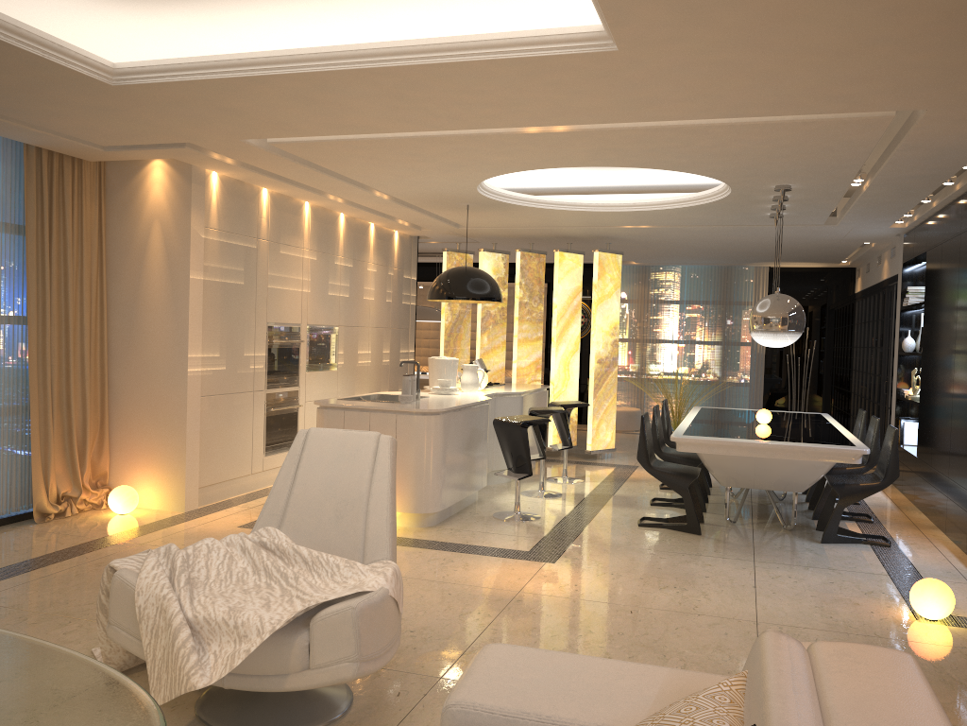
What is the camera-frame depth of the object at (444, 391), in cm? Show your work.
Edge pixels: (429, 390), (460, 392)
Actual size parallel to the image plane ≈ 27.4 cm
Apparent size = √((460 − 429)² + (392 − 390)²) = 31 px
Focal length ≈ 840 px
Depth = focal length × actual size / apparent size = 840 × 27.4 / 31 = 742.5 cm
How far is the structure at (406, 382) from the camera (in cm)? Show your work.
Edge pixels: (413, 359), (416, 399)
Actual size parallel to the image plane ≈ 31.9 cm
Apparent size = √((416 − 413)² + (399 − 359)²) = 40 px
Depth = focal length × actual size / apparent size = 840 × 31.9 / 40 = 669.9 cm
